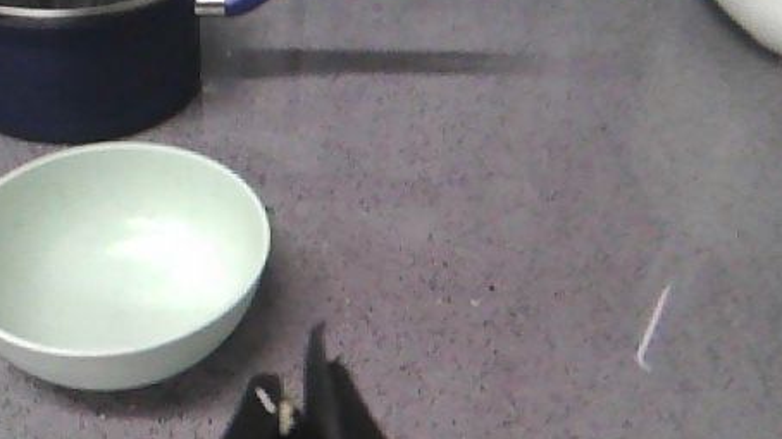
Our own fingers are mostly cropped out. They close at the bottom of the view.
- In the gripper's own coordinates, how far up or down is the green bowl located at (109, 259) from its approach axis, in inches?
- down by 4.1 in
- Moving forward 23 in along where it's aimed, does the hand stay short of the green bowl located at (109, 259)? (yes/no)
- no
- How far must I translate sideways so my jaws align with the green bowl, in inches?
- left by 3.6 in
